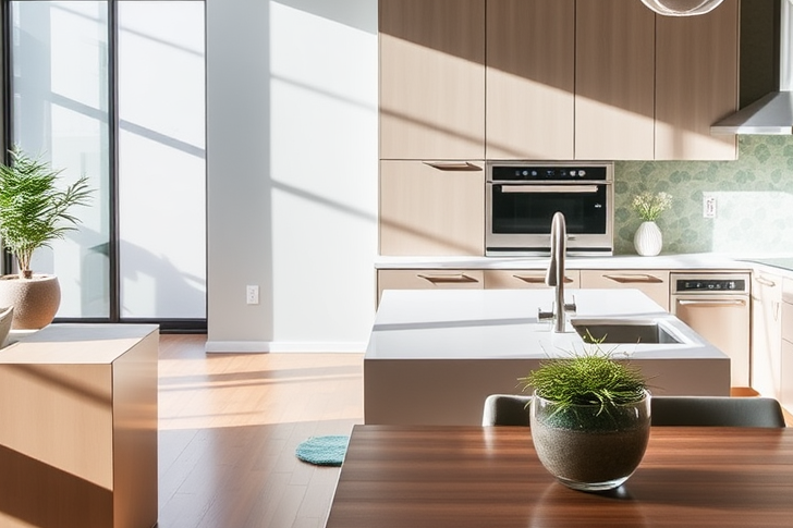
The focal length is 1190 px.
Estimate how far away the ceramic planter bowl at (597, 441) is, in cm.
231.8
